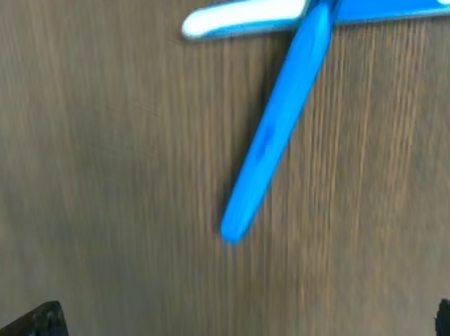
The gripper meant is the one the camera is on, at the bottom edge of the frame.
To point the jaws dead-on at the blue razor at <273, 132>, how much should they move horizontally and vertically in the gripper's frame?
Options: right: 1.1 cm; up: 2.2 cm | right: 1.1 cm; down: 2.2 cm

right: 1.1 cm; up: 2.2 cm

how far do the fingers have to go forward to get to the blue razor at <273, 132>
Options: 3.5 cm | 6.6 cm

6.6 cm

